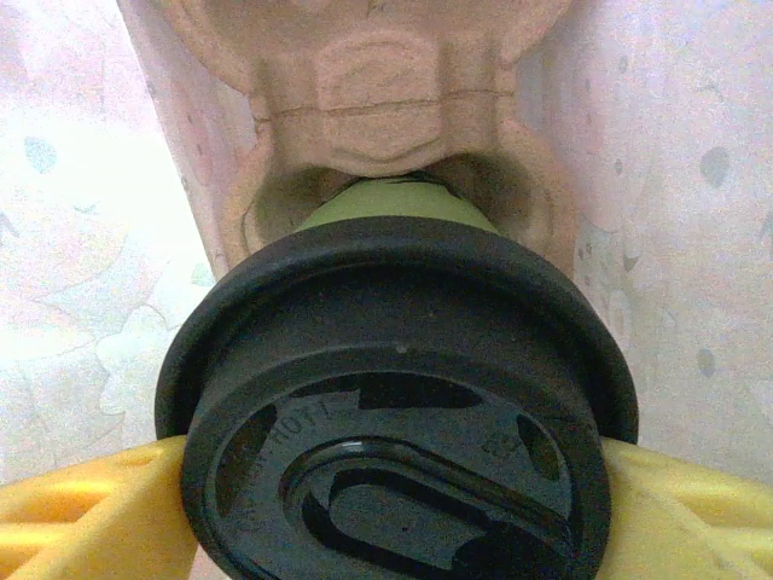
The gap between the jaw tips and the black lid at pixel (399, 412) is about 2.5 cm.
